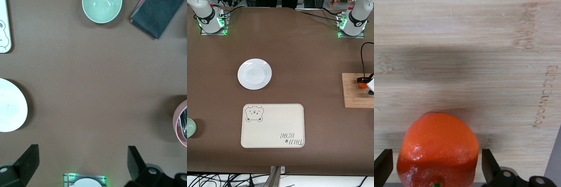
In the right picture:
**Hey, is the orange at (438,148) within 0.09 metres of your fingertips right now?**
Yes

